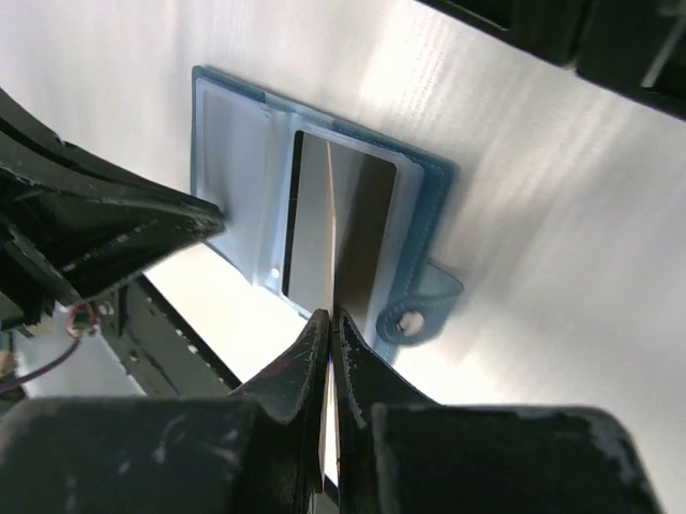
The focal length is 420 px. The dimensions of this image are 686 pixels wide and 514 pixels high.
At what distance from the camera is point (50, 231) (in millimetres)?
191

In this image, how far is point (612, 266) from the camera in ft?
0.419

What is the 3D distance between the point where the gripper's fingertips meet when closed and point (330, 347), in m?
0.040

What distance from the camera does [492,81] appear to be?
0.444 feet

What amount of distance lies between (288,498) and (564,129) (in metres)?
0.126

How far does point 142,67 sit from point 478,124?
22.4 centimetres

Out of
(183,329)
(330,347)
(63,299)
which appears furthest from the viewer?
(183,329)

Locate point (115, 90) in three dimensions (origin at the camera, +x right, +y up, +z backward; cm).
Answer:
(-16.0, 11.9, -29.2)

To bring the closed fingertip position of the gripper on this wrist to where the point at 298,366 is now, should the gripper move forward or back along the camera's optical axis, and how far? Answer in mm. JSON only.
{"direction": "back", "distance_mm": 57}

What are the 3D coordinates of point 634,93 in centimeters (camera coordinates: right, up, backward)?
(6.4, 3.7, -9.1)

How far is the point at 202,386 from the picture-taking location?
0.327 meters

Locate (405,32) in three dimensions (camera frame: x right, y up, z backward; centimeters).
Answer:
(2.2, 8.1, -14.9)

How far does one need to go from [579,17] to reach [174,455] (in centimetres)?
10.4

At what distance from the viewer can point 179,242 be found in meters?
0.226

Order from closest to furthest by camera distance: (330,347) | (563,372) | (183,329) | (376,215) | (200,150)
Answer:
(330,347), (563,372), (376,215), (200,150), (183,329)

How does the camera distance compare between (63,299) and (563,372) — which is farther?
(63,299)

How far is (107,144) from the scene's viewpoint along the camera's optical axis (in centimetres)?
32.1

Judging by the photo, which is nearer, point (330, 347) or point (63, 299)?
point (330, 347)

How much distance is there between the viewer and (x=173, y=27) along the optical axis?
0.232 m

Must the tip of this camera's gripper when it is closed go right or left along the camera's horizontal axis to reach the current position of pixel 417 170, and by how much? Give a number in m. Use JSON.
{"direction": "right", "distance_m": 0.032}

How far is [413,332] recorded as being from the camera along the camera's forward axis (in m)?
0.181

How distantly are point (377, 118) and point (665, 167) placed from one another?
0.096 meters

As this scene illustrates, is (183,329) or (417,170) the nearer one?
(417,170)

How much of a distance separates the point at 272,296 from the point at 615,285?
16.4 cm

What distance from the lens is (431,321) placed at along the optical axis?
175 millimetres

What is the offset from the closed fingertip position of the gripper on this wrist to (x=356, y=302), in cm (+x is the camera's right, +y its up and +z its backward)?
(1.0, 0.1, -4.1)

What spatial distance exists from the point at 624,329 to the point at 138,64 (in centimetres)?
29.4
